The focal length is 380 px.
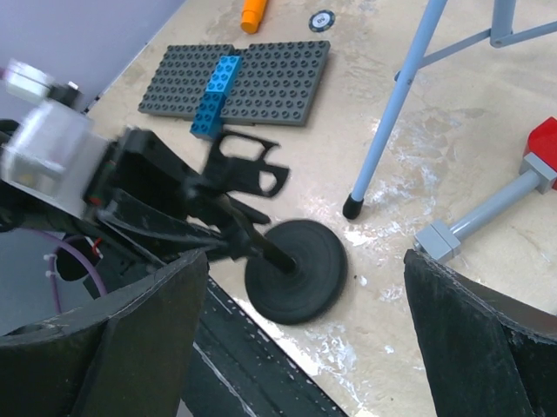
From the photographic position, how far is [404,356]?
0.341 m

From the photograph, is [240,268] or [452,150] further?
[240,268]

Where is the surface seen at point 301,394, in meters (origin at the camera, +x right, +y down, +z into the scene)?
(0.023, 0.182, 0.363)

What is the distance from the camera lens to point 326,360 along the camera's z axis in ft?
1.210

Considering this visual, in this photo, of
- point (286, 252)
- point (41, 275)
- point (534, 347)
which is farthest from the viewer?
point (41, 275)

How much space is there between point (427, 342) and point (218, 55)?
549mm

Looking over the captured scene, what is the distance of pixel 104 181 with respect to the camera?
25.9 centimetres

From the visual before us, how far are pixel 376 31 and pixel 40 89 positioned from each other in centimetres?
42.5

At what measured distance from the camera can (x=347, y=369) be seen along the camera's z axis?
0.357 m

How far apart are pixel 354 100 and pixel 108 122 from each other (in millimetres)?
428

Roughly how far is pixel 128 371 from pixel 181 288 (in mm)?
36

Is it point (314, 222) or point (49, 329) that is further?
point (314, 222)

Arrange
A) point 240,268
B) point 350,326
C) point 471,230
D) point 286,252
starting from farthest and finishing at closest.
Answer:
point 240,268 > point 286,252 > point 350,326 > point 471,230

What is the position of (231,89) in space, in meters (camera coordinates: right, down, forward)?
(-0.064, -0.166, 0.538)

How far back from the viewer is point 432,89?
43.4 cm

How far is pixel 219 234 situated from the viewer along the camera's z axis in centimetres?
29.4

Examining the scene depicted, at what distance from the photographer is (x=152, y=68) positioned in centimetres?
67.0

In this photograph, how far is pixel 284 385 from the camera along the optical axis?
1.224 feet

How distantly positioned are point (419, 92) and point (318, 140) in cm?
13.3

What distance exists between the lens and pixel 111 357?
3.30 inches

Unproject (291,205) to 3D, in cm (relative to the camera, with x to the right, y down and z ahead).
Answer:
(1.6, -0.3, 45.3)

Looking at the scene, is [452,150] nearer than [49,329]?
No

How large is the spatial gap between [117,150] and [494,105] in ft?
1.233
